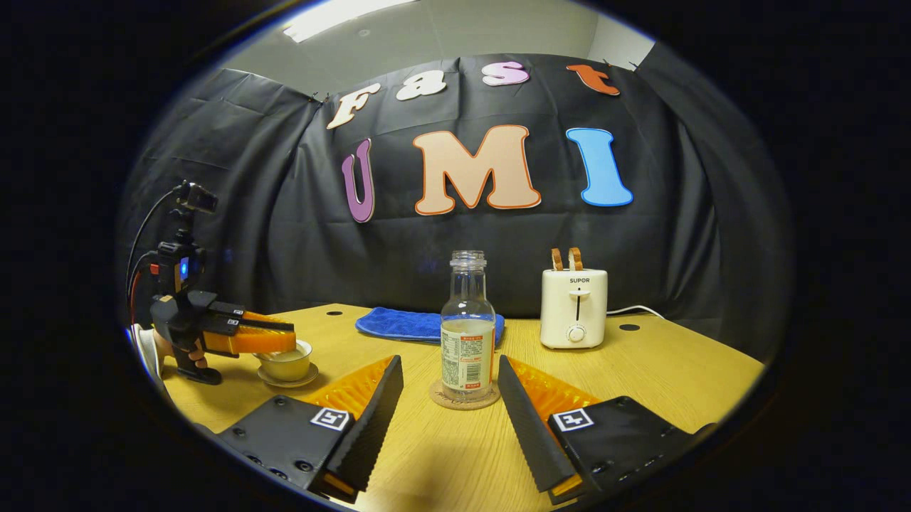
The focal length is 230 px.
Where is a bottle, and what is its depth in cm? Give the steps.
Position in the image: (466, 315)
Edge pixels: (441, 326), (494, 326)
Span in pixels = 494 − 441 = 53 px
Actual span ≈ 5.4 cm
Distance from the camera = focal length × actual span ÷ span in pixels = 230 × 5.4 ÷ 53 = 23.4 cm
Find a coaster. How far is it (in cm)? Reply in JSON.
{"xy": [463, 406], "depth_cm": 21.2}
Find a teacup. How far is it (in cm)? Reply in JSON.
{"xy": [286, 365], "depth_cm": 19.7}
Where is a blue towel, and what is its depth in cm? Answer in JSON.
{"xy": [390, 324], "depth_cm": 50.8}
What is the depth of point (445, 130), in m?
0.649
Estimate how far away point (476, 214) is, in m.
0.628
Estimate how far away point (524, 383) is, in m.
0.104
